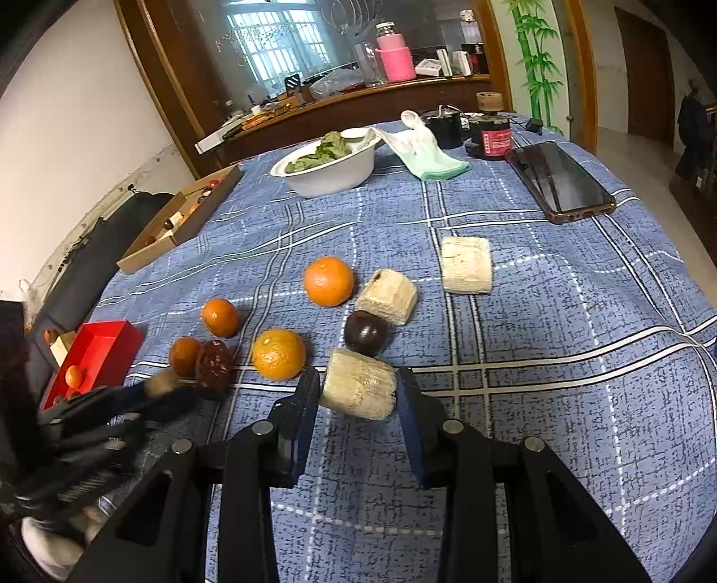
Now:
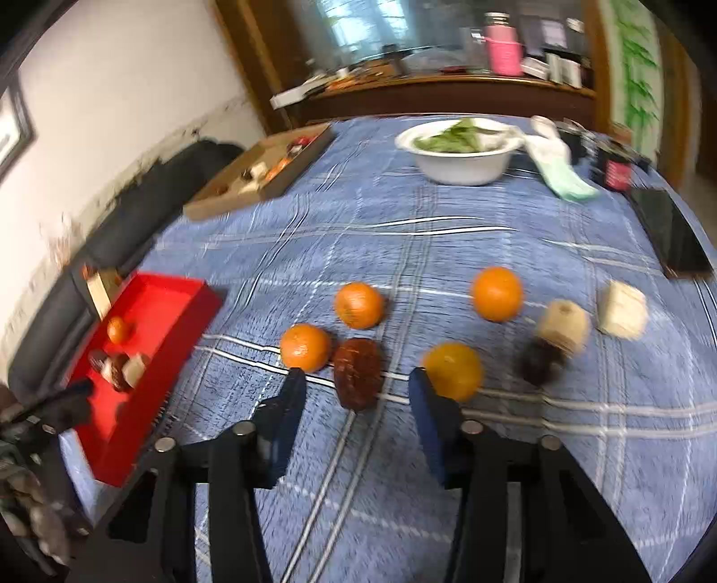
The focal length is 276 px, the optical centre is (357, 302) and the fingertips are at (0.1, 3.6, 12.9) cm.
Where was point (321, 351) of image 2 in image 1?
[192, 356]
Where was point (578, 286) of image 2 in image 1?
[423, 256]
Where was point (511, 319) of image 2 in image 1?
[347, 301]
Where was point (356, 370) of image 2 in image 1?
[202, 367]
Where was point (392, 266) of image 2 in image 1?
[257, 280]
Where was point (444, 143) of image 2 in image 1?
[307, 161]
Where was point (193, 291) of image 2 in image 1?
[118, 330]
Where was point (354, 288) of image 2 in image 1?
[211, 303]
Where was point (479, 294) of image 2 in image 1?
[309, 286]
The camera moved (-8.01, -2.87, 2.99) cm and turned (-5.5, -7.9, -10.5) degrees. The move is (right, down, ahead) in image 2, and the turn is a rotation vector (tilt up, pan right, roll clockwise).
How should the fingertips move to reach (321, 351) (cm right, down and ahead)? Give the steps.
Match in image 1: (192, 356)
Lens distortion: too large to triangulate
Estimated depth: about 16.6 cm
Right of the camera = (x - centre x) * depth / focal length = (321 - 357) * 16.6 / 276 = -2.2 cm
Down from the camera = (y - centre y) * depth / focal length = (351 - 302) * 16.6 / 276 = 2.9 cm
From the fingertips = (right, down, depth) - fingertips = (-2.2, 2.9, 16.6) - (0.1, 3.6, 12.9) = (-2.3, -0.7, 3.7) cm
Between the fingers? no
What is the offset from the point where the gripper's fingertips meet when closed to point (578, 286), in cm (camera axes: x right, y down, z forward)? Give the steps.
Match in image 1: (423, 256)
Lens distortion: too large to triangulate
Estimated depth: about 15.4 cm
Right of the camera: about 16.2 cm
Down from the camera: about -1.1 cm
From the fingertips = (right, down, depth) - fingertips = (16.2, -1.1, 15.4) - (0.1, 3.6, 12.9) = (16.1, -4.7, 2.5) cm
Between the fingers? no
